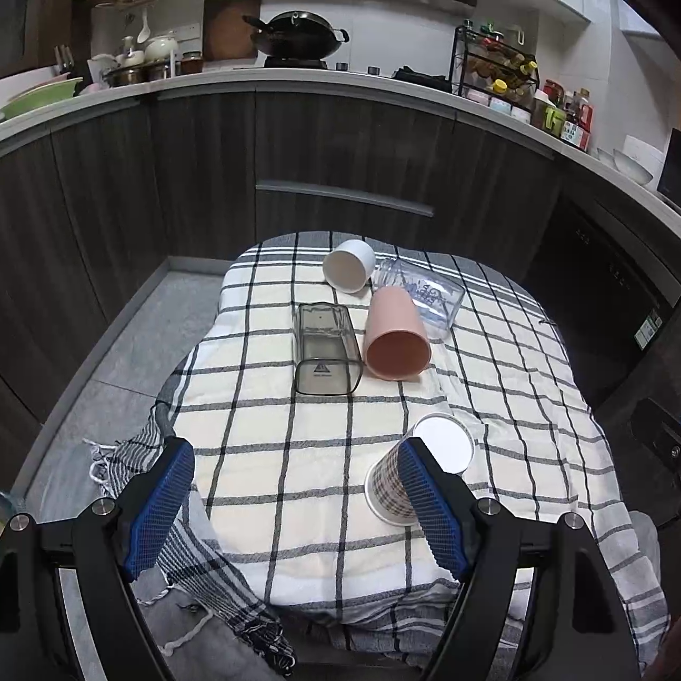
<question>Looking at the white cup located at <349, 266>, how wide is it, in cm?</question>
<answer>about 6.6 cm</answer>
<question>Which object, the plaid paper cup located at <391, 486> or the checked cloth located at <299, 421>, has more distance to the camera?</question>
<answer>the checked cloth</answer>
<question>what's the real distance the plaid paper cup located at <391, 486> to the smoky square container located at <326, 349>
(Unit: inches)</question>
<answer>about 7.6 in</answer>
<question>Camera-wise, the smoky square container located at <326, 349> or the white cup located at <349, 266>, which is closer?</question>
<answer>the smoky square container</answer>
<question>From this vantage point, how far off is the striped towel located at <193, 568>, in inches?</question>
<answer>about 7.5 in</answer>
